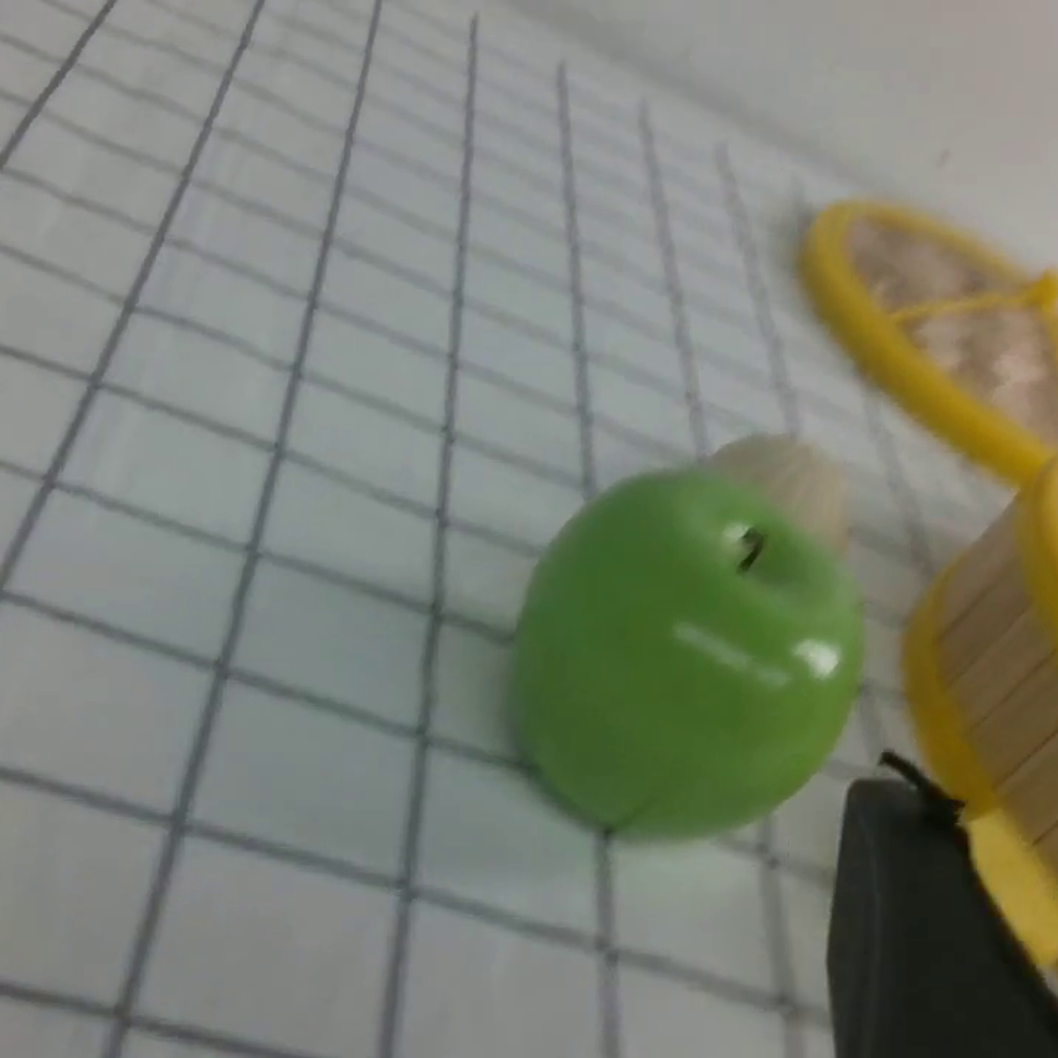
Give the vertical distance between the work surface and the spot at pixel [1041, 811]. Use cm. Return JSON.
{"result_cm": 2}
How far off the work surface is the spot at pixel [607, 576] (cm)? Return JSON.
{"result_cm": 6}
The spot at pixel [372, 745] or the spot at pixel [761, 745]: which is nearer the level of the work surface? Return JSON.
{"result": "spot at pixel [372, 745]"}
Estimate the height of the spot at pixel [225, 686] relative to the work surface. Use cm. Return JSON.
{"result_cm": 0}
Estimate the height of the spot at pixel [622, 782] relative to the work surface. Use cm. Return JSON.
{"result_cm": 2}
